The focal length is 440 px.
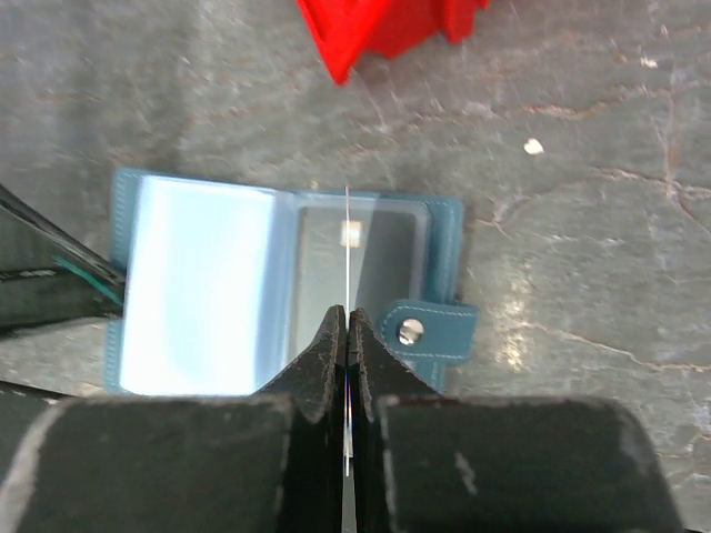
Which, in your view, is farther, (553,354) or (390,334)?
(553,354)

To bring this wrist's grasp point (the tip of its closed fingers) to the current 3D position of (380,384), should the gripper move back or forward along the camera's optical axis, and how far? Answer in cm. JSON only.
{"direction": "back", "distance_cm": 6.5}

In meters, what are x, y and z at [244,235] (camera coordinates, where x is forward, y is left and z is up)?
(0.193, 0.048, 0.014)

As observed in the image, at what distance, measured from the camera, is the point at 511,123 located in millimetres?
189

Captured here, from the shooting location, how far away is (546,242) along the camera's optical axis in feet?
0.611

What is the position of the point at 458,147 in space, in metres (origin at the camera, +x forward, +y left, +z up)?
(0.193, -0.047, 0.054)

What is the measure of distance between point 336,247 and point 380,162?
1.76 inches

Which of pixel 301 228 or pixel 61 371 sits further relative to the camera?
pixel 61 371

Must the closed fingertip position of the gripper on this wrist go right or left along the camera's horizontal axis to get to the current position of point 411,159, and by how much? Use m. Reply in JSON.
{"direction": "right", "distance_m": 0.028}

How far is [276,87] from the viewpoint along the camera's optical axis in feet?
0.688

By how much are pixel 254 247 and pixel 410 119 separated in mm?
91

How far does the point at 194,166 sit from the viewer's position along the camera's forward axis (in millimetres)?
218

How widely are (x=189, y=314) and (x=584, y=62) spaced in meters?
0.202

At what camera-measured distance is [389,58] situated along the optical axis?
0.198m

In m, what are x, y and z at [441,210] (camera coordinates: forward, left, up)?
(0.182, -0.037, 0.024)

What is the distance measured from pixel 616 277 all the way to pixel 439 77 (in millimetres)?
115

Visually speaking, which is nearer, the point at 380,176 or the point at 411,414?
the point at 411,414

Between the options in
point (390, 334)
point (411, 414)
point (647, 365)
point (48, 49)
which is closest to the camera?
point (411, 414)

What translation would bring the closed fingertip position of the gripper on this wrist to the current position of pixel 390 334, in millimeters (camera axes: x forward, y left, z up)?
(3, -15, -6)

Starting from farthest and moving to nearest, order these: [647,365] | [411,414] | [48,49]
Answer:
[48,49], [647,365], [411,414]

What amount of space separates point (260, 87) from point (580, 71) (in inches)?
5.69

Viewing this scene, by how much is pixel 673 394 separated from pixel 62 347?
29.6 cm

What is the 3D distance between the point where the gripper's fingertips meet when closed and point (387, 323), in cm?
1.4

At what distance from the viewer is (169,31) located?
221 millimetres

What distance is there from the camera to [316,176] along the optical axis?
206 millimetres

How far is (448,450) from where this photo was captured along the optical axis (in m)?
0.031

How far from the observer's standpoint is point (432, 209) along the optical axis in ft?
0.602
